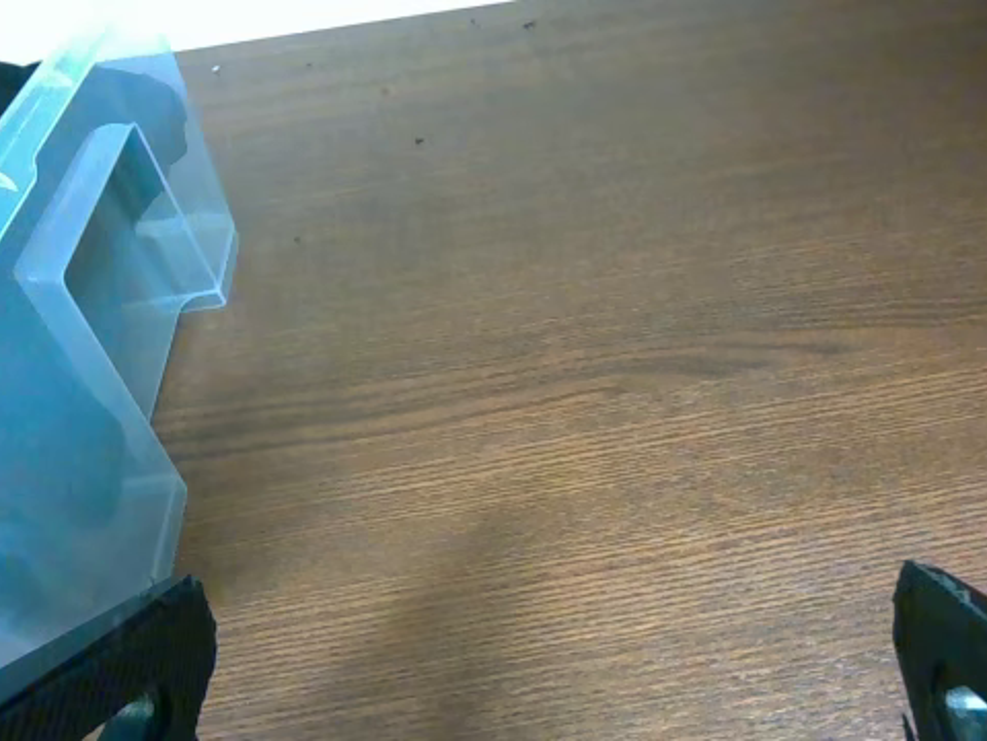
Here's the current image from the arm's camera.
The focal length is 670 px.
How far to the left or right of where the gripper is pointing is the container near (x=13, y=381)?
Left 0.136 m

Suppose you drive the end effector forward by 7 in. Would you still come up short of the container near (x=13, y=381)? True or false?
False

